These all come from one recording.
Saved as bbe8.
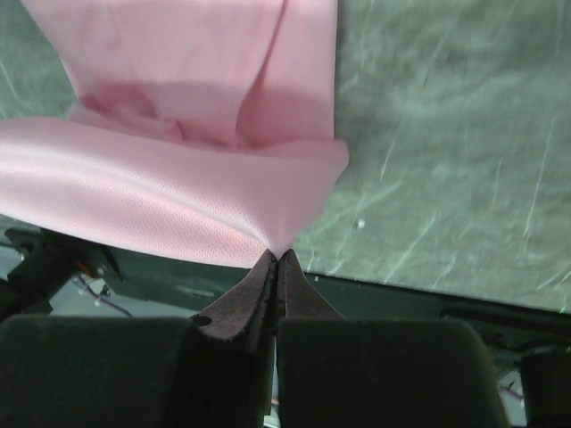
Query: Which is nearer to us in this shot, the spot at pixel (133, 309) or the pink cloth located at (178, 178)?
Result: pink cloth located at (178, 178)
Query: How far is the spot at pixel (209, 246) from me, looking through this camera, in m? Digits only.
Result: 0.159
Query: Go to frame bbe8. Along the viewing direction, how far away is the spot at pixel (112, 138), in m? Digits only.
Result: 0.187
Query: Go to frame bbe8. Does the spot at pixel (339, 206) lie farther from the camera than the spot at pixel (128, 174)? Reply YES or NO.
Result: YES
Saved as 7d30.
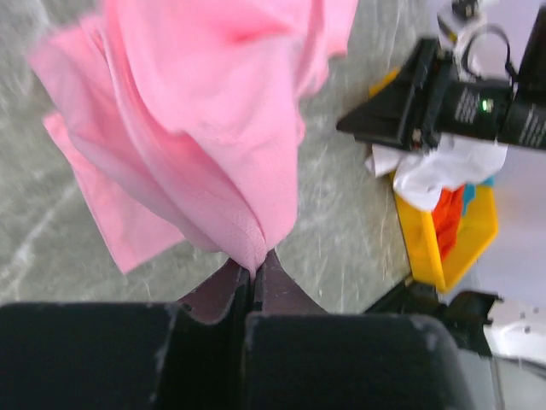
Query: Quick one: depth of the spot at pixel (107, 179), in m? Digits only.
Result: 0.302
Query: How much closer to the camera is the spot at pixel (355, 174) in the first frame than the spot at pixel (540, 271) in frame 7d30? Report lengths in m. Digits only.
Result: 0.403
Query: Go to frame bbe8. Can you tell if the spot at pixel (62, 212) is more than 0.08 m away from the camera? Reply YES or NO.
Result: YES
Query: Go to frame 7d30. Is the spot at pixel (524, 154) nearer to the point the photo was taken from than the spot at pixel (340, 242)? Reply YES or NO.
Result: NO
